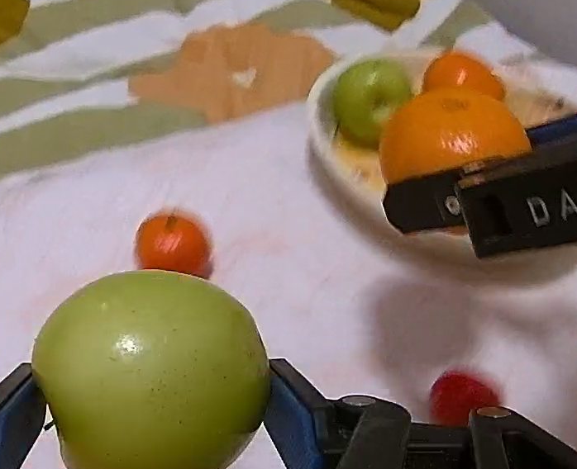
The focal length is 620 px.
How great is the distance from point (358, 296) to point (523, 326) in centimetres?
9.2

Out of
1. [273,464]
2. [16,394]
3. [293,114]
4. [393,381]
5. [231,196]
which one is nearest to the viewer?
[16,394]

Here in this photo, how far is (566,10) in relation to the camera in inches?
39.79

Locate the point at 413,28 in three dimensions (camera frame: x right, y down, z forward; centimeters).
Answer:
(20.2, -31.0, 89.8)

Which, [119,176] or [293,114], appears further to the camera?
[293,114]

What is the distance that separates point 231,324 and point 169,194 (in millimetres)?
234

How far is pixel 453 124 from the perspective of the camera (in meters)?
0.209

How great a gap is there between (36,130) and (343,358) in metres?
0.523

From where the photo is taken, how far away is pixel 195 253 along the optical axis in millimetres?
299

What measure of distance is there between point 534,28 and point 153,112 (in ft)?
2.618

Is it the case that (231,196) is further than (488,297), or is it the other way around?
(231,196)

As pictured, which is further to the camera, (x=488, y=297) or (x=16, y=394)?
(x=488, y=297)

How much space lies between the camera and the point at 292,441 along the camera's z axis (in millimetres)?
121

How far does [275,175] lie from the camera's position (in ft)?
1.227

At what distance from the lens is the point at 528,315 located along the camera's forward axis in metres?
0.316

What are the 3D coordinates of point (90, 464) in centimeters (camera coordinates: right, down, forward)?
(-4.0, 4.9, 11.9)

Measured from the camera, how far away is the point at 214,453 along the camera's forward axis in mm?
125

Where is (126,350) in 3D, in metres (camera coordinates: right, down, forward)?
(-0.032, 0.023, 0.119)

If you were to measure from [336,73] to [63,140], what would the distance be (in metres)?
0.389

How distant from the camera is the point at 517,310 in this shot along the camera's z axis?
317 mm

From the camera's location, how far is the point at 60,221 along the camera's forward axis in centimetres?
33.1

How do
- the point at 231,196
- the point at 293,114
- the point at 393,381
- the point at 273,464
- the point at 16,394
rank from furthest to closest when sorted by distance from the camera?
the point at 293,114 > the point at 231,196 > the point at 393,381 > the point at 273,464 > the point at 16,394

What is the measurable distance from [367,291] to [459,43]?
24.96 inches
